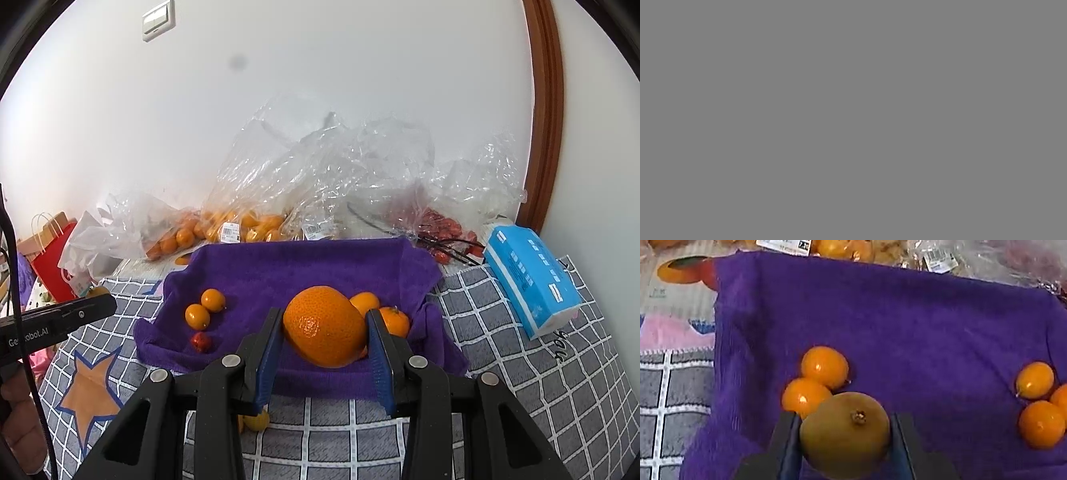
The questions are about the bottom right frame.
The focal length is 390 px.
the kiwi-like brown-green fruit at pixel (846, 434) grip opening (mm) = 27
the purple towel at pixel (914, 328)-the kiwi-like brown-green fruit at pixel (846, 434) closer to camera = kiwi-like brown-green fruit
